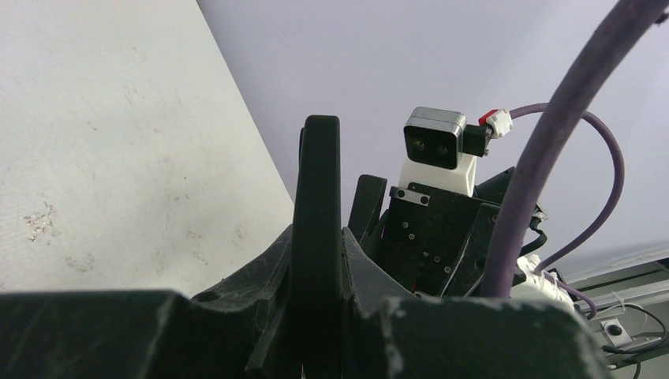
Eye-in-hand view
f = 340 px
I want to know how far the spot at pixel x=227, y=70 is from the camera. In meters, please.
0.737 meters, roughly.
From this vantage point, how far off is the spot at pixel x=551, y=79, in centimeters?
Close to 69.7 centimeters.
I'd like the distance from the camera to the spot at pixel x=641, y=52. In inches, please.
25.9 inches from the camera.
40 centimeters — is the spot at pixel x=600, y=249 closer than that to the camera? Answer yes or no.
No
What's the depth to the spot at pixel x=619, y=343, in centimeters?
Depth: 72.7 centimeters.
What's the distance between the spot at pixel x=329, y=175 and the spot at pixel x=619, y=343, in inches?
37.0 inches or so.
